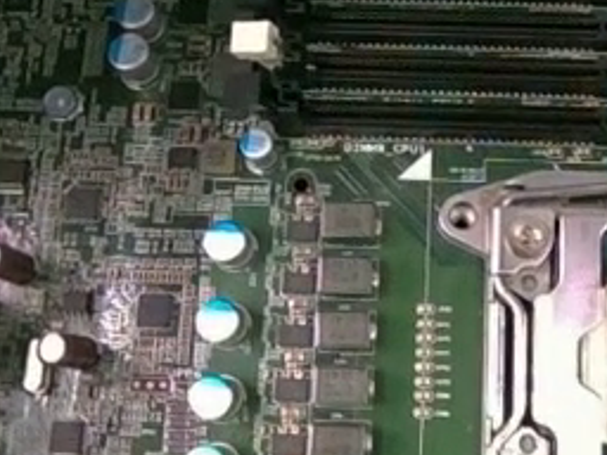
(1) What's the camera's distance to the surface at [186, 117]?
Solution: About 19.5 cm
(2) Find the distance between the green circuit board at [378, 332] and the camera.
Solution: About 18.0 cm
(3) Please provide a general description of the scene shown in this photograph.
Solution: The photograph is a close view of a densely populated electronic board with chips, cylindrical components and rows of small parts. Long dark slots run across the upper right, and a metal frame fastened with a screw occupies the right side. The image is slightly blurred.
(4) Tell me the distance between the camera and the surface at [318, 60].
Solution: About 18.9 cm
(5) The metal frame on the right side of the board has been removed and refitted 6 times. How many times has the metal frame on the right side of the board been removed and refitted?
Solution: 6 times.
(6) What depth does the camera see the cpu cover at [572, 361] at?
Solution: About 16.8 cm
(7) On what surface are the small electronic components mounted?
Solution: A green circuit board.
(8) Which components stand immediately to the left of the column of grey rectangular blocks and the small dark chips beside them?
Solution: Cylindrical components with white and blue tops.
